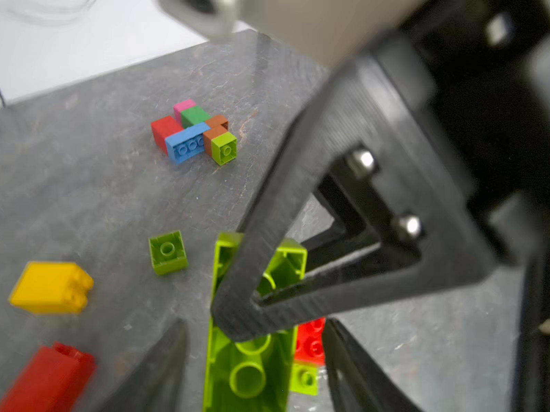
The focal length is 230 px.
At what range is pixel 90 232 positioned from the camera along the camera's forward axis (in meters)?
0.240

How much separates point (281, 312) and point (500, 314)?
329mm

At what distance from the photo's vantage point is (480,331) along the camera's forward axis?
0.261 m

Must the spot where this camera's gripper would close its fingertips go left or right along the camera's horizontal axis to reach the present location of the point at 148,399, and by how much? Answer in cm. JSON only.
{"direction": "left", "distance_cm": 2.7}

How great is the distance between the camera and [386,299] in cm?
7.1

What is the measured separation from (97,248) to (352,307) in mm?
268

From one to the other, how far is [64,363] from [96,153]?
0.254 meters

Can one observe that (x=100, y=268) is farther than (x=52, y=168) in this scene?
No

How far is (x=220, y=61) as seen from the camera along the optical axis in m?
0.516

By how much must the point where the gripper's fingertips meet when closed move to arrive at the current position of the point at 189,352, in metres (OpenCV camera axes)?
(-0.068, 0.071, 0.102)

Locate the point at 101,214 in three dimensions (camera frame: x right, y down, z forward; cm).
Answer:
(-20.4, 1.0, 25.4)

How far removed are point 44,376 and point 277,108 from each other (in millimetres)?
443

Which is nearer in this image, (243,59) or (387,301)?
(387,301)

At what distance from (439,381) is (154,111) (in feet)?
1.609

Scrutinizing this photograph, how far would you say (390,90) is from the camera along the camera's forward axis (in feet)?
0.177

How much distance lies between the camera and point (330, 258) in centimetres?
11.6

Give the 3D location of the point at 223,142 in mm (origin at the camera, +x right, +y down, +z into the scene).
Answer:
(-72, -82, 313)

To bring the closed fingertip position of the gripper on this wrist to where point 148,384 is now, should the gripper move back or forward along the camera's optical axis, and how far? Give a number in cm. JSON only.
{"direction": "back", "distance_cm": 3.3}

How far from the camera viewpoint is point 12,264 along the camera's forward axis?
20.7 centimetres

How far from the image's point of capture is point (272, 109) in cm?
44.0

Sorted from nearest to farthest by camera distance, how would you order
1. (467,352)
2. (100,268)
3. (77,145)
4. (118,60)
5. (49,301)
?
(49,301)
(100,268)
(467,352)
(77,145)
(118,60)

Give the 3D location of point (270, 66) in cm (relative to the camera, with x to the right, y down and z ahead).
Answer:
(-1.3, -30.6, 54.2)

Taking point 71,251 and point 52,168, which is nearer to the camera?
point 71,251

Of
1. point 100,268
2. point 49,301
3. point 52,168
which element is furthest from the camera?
point 52,168

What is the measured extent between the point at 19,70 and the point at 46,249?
0.315m

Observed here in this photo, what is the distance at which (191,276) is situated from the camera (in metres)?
0.235

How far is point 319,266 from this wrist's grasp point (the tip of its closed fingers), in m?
0.044
